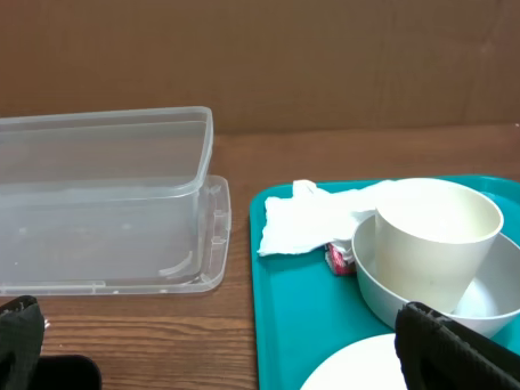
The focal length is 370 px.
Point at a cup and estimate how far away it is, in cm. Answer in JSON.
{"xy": [439, 222], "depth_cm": 26.6}
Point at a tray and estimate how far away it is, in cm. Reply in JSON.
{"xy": [315, 317], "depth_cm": 28.8}
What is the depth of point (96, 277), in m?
0.330
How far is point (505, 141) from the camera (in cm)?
52.2
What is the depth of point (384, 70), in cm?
55.3
